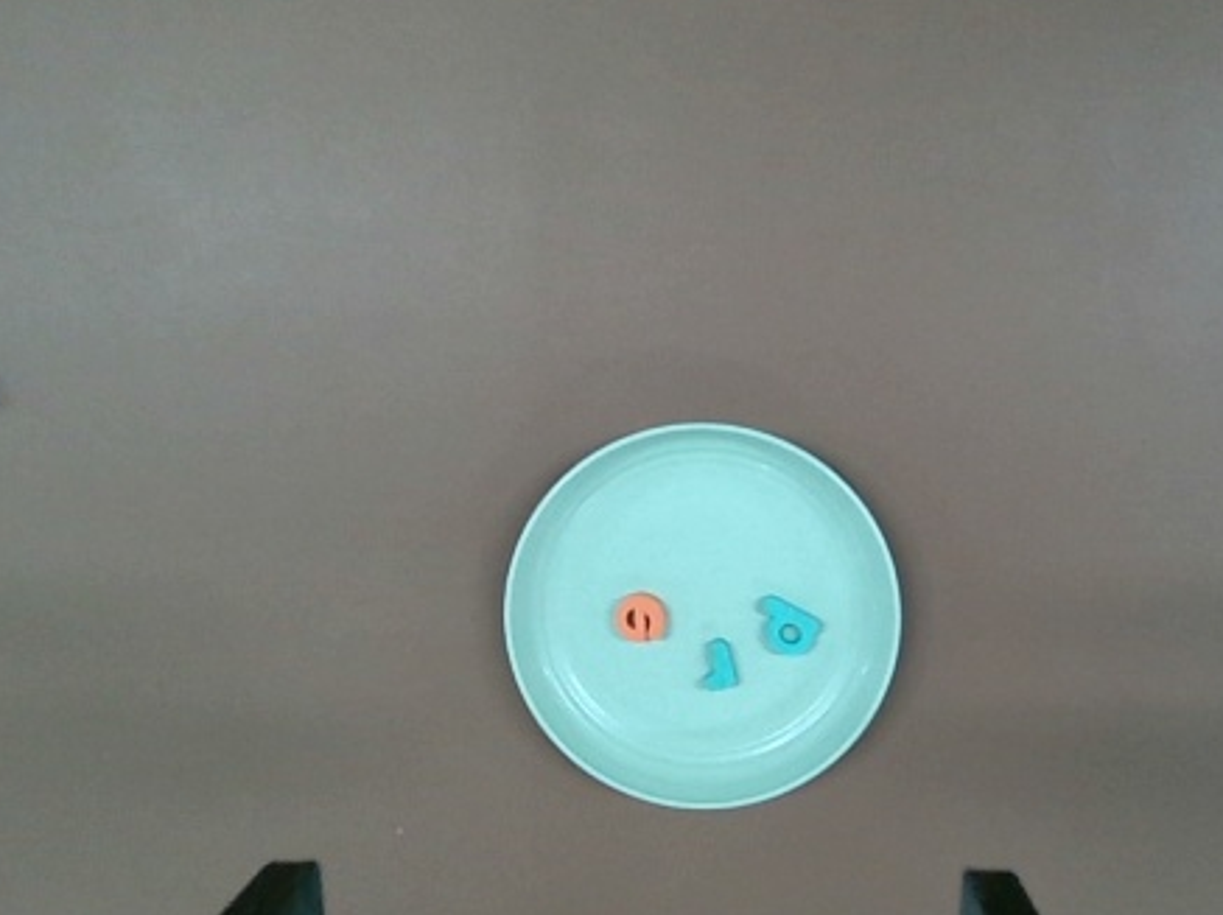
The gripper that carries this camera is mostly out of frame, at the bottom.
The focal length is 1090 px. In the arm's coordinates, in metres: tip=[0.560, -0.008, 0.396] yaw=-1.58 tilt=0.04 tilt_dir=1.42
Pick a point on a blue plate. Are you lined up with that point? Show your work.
Blue plate: at (720, 521)
Going straight down, the gripper lands at: (729, 531)
Error right in the image ~ -0.004 m
Error up in the image ~ 0.005 m
Image right, in the arm's axes = (cos(yaw), sin(yaw)) = (cos(-1.58), sin(-1.58)) = (-0.009, -1.000)
Image up, in the arm's axes = (-sin(yaw), cos(yaw)) = (1.000, -0.009)
Move = error right * image right + error up * image up = -0.004 * (-0.009, -1.000) + 0.005 * (1.000, -0.009) = (0.005, 0.004) m
New position = tip + move = (0.560, -0.008) + (0.005, 0.004) = (0.565, -0.004) m
Distance to move = sqrt(0.005**2 + 0.004**2) = 0.006 m
Lined up (within 0.02 m)? 0.006 < 0.02, so yes
